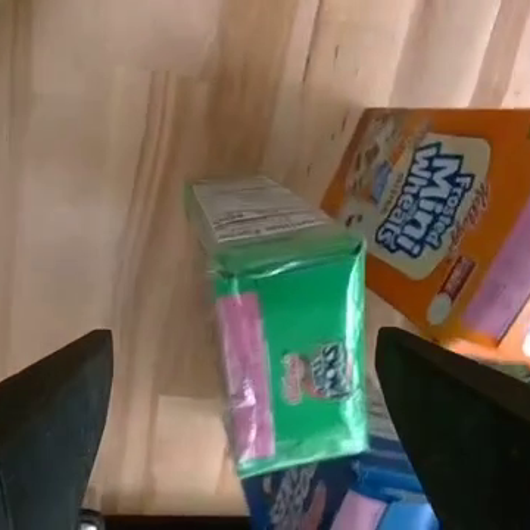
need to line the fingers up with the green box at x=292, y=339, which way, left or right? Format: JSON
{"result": "right"}
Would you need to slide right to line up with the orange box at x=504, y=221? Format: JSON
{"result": true}
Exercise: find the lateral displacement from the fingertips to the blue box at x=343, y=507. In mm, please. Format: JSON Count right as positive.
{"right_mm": 35}
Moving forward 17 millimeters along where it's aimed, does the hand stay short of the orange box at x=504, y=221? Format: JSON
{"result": true}
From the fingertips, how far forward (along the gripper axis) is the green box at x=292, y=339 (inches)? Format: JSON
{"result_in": 0.5}
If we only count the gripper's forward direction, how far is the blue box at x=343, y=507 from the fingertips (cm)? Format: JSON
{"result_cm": 2.3}
